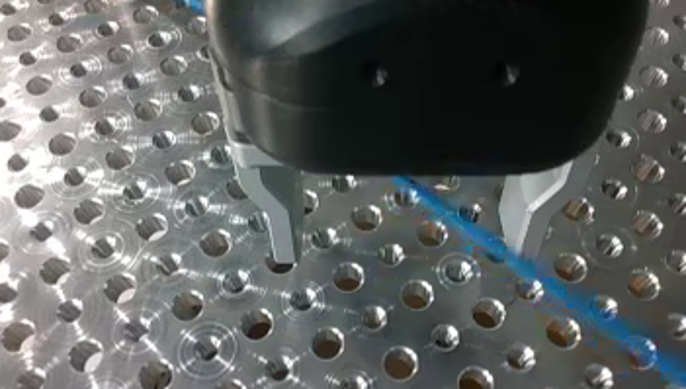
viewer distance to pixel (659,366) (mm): 153
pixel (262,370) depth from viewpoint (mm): 155
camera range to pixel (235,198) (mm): 184
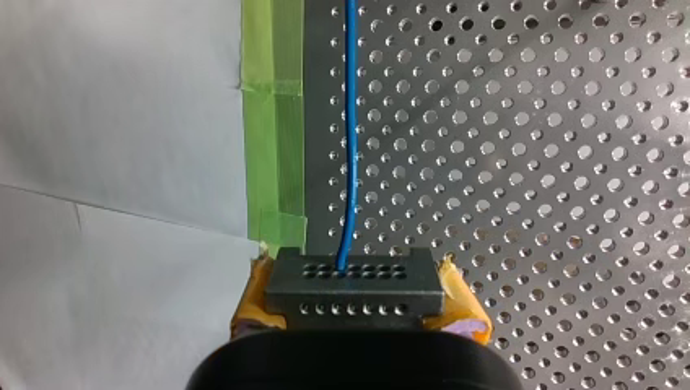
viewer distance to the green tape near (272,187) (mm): 385
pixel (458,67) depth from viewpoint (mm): 328
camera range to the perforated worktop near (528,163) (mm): 328
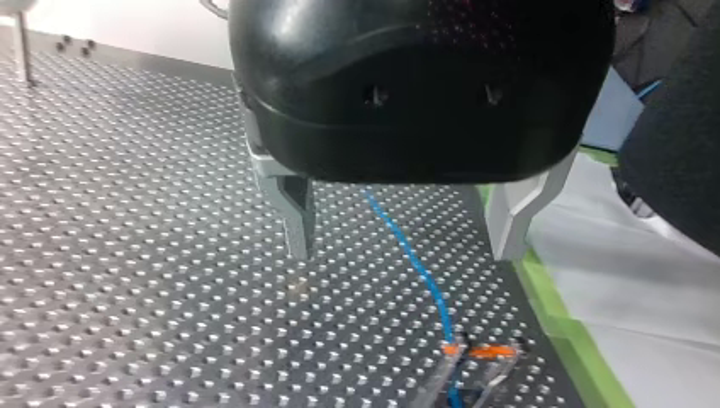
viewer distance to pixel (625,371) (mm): 478
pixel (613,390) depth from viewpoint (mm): 453
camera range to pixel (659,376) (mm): 487
